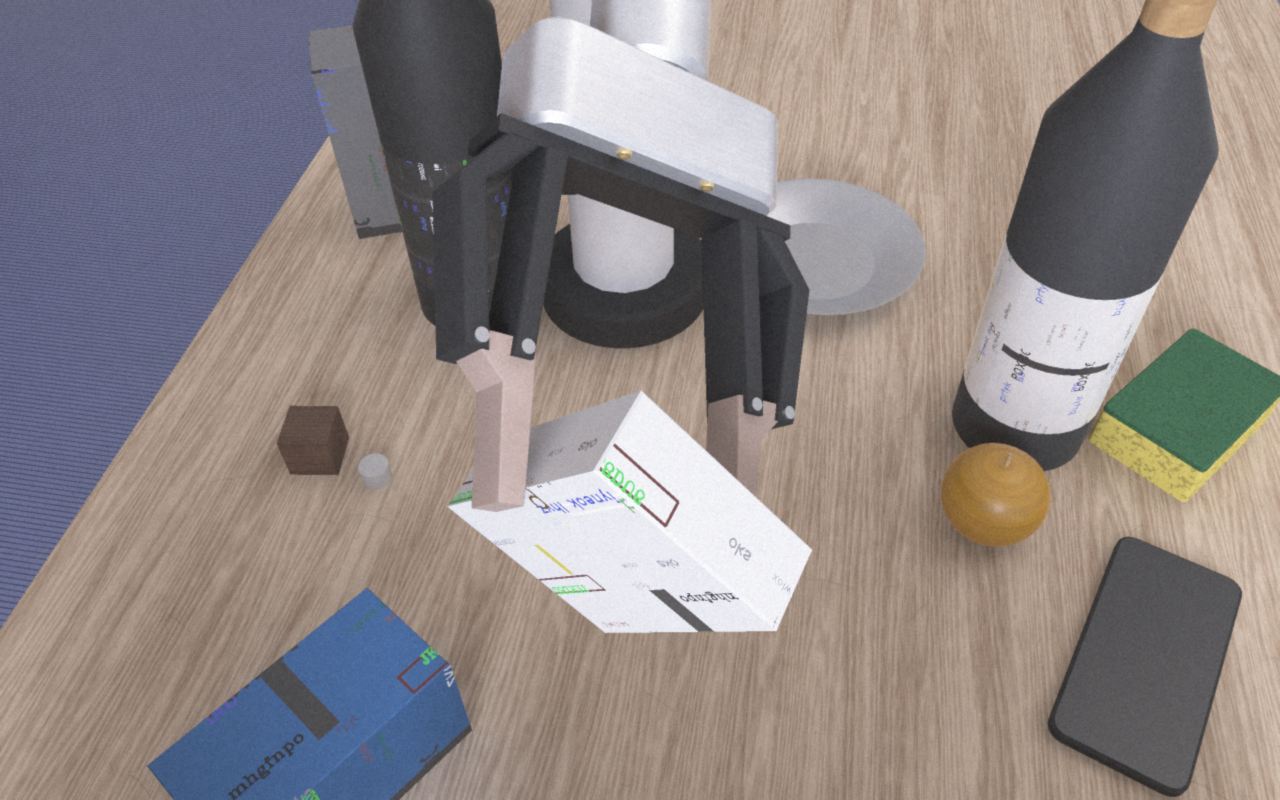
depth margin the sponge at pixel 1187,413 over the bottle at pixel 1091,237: 12cm.
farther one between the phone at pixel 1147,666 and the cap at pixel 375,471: The cap.
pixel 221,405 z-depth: 74cm.
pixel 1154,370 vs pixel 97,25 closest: Pixel 1154,370.
